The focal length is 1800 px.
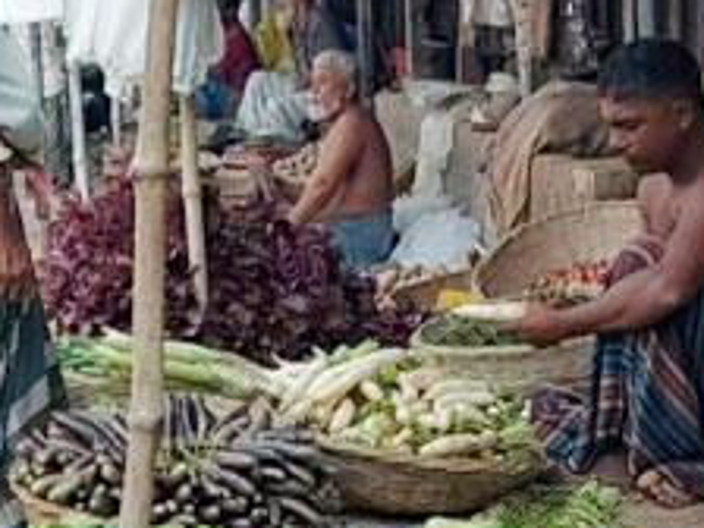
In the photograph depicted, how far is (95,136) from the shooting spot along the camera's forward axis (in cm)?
1475

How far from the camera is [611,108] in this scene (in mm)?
4492

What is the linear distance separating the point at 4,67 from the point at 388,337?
2350 mm

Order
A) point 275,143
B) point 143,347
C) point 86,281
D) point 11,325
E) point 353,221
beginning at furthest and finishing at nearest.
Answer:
point 275,143, point 353,221, point 86,281, point 11,325, point 143,347

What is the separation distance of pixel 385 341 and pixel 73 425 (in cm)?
213

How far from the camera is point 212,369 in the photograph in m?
5.08

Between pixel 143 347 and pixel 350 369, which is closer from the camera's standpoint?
pixel 143 347

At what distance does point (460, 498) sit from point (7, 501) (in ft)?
3.61

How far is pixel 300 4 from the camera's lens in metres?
14.4

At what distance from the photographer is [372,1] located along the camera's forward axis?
15.2 metres

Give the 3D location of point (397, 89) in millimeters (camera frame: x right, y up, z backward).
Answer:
(297, 1169, -12197)

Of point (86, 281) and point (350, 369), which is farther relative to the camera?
point (86, 281)

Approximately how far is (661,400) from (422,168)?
5725 millimetres

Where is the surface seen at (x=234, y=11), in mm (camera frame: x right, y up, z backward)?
(-1068, 2279, -16254)

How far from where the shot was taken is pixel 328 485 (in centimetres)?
400

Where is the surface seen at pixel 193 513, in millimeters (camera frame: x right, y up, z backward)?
(-329, -519, -3717)

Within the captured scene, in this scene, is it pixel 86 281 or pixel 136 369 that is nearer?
pixel 136 369

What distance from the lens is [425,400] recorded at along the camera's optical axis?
4718 millimetres

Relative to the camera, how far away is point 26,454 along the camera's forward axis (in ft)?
13.4

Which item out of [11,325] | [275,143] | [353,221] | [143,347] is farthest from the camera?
[275,143]

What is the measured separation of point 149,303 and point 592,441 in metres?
2.36

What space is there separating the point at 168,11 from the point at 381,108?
30.4 feet

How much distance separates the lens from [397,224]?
9.64 metres
